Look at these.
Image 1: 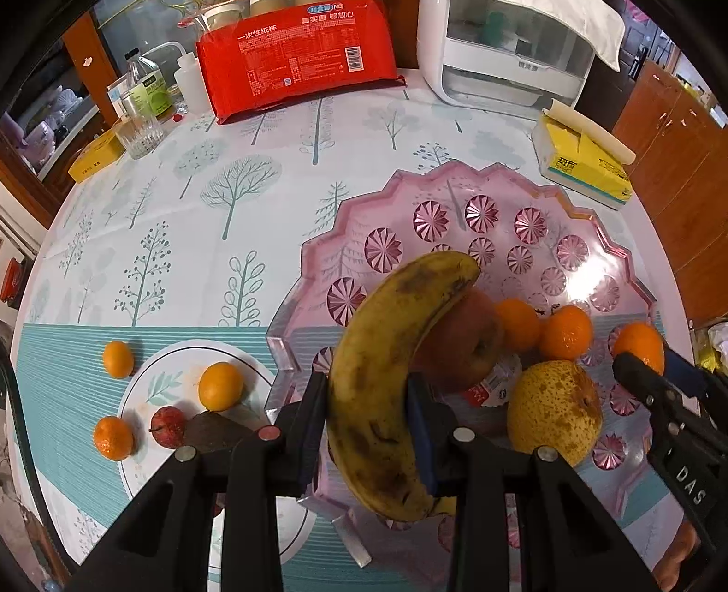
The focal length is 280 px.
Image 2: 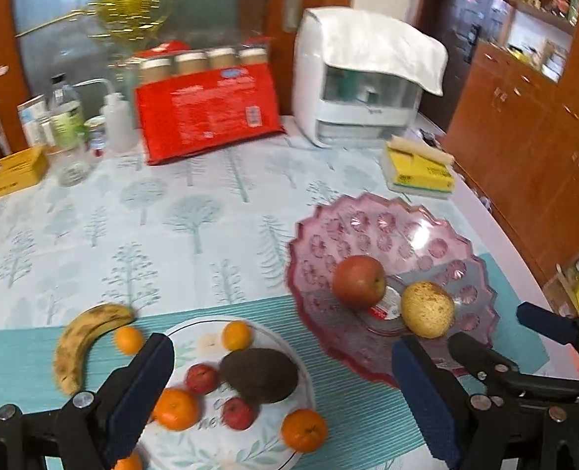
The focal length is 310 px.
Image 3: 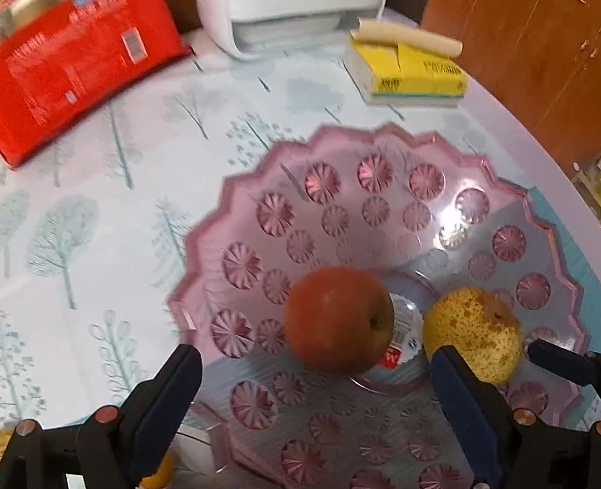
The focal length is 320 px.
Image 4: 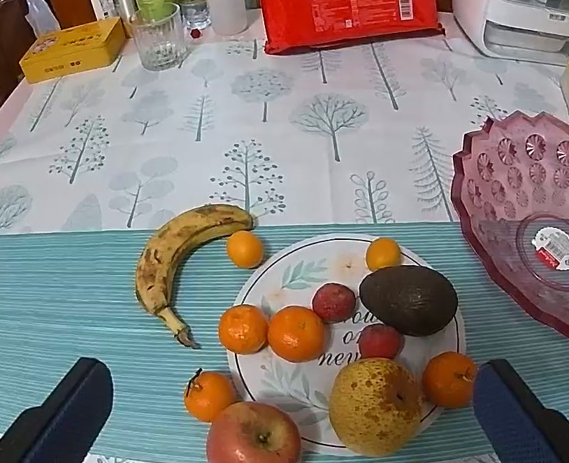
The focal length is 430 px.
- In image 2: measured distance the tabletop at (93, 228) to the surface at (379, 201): 17.4 inches
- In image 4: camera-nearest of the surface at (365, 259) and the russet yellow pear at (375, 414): the russet yellow pear at (375, 414)
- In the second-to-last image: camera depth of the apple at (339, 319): 6.5 inches
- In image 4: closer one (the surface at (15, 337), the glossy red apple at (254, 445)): the glossy red apple at (254, 445)
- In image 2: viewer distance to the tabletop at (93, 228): 16.3 inches
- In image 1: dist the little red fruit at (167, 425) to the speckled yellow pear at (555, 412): 9.8 inches
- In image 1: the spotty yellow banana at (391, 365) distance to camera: 4.2 inches
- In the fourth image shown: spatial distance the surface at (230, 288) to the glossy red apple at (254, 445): 6.4 inches
